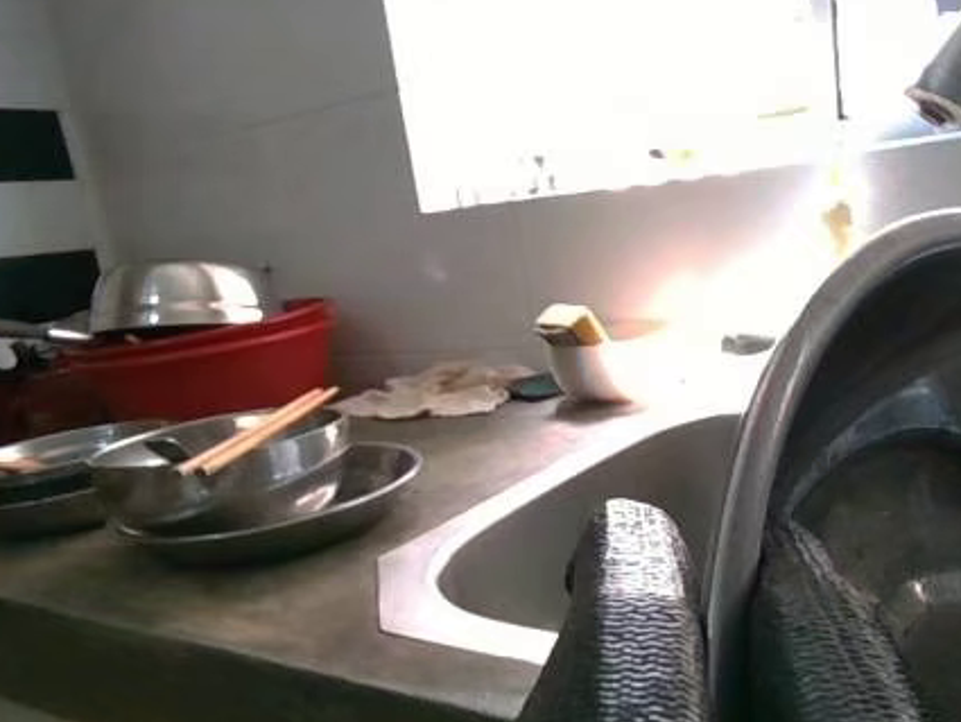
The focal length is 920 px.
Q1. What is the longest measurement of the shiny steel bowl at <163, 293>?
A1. Around 16.7 cm.

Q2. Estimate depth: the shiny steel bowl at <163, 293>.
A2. Around 91.1 cm.

